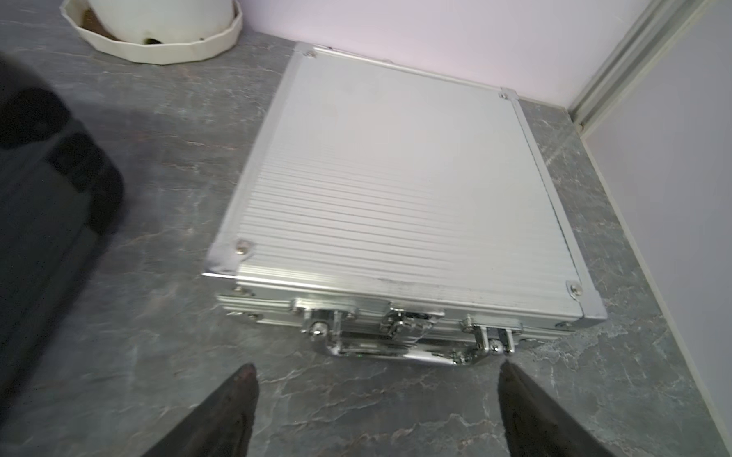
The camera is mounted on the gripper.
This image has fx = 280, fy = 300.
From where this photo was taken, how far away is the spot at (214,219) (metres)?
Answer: 0.215 m
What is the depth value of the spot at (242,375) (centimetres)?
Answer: 8.9 cm
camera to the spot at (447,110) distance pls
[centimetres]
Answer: 22.4 cm
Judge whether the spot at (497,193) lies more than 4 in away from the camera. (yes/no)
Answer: yes
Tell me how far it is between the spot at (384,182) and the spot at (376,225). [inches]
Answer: 1.2 in
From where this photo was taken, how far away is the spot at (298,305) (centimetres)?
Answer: 14.3 cm
